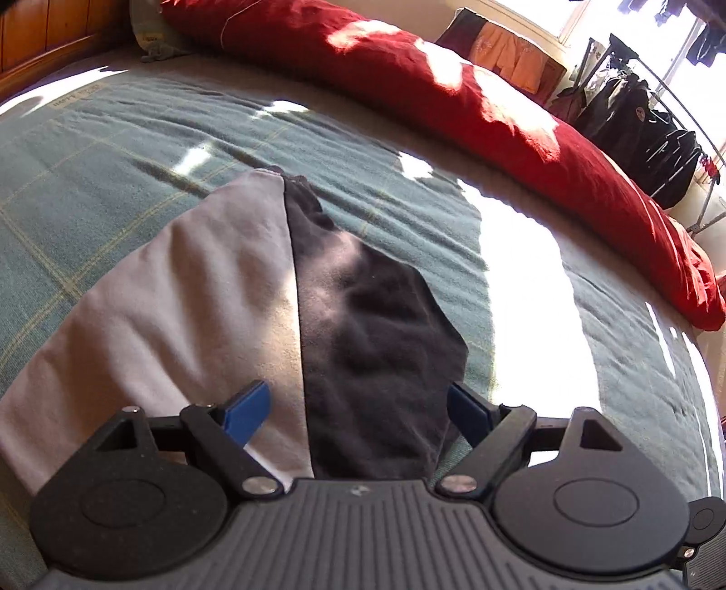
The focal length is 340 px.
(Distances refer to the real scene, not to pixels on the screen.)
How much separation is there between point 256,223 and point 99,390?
0.466 ft

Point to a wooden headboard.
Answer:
(46, 46)

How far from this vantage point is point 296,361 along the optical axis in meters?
0.17

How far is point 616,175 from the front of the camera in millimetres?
627

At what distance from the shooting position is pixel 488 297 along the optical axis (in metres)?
0.34

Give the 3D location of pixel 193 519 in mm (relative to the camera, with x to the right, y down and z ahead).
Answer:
(-30, 38, 47)

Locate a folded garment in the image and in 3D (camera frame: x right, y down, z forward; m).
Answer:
[254, 318], at (-0.056, 0.006, 0.175)

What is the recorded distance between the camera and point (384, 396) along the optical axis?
0.609 feet

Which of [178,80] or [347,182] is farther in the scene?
[178,80]

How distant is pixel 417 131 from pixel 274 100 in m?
0.27

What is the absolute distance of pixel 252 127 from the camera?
387 mm

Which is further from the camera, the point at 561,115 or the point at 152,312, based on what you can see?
the point at 561,115

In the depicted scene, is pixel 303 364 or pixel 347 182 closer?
pixel 303 364

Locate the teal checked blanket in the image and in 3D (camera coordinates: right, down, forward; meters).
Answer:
(114, 150), at (-0.273, -0.174, 0.274)

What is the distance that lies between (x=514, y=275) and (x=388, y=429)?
0.950 feet

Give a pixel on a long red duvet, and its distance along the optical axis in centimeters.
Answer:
(499, 136), 53.5 centimeters

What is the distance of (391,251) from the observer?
0.32 meters

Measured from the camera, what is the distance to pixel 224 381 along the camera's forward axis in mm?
152

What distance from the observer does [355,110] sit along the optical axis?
0.54 m

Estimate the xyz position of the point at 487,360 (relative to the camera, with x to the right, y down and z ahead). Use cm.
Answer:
(11.1, 4.6, 27.8)

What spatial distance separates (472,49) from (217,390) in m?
1.78

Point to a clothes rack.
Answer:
(635, 127)
